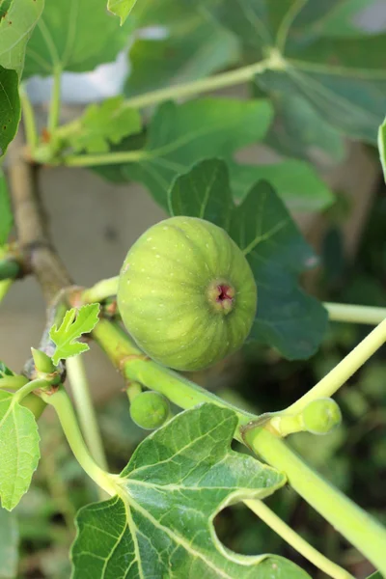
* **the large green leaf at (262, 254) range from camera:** 0.319 meters
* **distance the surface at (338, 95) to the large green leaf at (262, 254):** 0.100 meters
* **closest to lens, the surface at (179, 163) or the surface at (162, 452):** the surface at (162, 452)
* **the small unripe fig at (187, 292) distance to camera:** 0.238 meters
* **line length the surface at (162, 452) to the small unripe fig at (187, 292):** 0.042 meters
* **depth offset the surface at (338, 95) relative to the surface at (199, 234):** 0.143 meters
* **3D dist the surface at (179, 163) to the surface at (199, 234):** 0.133 meters
